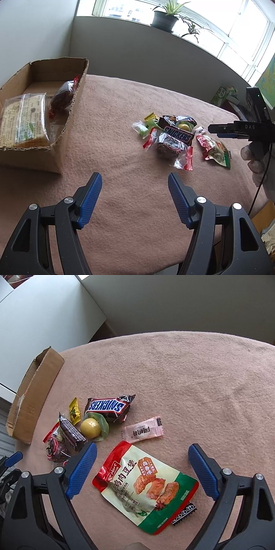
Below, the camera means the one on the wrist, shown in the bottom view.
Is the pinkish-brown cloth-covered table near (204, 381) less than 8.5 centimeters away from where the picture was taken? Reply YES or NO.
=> NO
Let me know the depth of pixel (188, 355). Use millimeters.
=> 155
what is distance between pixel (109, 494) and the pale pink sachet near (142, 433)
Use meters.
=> 0.083
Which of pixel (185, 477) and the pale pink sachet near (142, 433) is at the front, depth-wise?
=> pixel (185, 477)
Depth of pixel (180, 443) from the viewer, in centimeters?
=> 12.3
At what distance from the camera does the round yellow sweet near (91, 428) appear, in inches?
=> 6.1
